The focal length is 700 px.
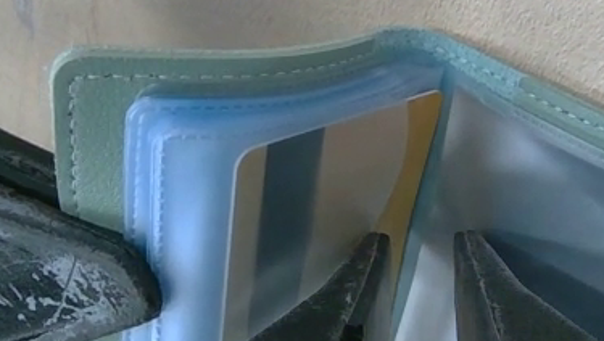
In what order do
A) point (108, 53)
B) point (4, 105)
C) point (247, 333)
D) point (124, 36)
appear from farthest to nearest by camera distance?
point (4, 105)
point (124, 36)
point (247, 333)
point (108, 53)

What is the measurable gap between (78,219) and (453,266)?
7.9cm

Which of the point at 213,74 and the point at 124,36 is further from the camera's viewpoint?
the point at 124,36

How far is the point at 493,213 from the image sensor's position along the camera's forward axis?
0.142 metres

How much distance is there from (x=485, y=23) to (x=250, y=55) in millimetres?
47

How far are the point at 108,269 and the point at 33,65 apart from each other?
19.7 cm

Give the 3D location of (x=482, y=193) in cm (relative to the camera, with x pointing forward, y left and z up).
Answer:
(14.3, -3.8, -0.5)

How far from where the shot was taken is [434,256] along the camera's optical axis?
0.517ft

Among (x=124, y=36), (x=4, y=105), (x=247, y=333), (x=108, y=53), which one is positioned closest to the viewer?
(x=108, y=53)

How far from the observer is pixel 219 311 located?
125mm

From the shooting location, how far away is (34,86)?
0.961ft

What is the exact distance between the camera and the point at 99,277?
0.377 feet

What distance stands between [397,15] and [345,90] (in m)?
0.031

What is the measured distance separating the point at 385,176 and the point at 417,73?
22 millimetres

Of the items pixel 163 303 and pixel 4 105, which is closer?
pixel 163 303

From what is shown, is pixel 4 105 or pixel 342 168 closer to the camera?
pixel 342 168

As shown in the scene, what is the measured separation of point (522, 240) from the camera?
0.450ft

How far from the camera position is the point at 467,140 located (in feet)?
0.467

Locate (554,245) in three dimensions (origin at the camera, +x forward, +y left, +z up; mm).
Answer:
(132, -50, -15)

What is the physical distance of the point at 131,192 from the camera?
0.382 ft

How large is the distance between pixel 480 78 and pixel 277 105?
4.3 cm

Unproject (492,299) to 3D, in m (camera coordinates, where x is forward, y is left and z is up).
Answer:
(0.100, -0.028, -0.019)

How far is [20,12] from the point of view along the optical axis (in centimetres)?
28.6
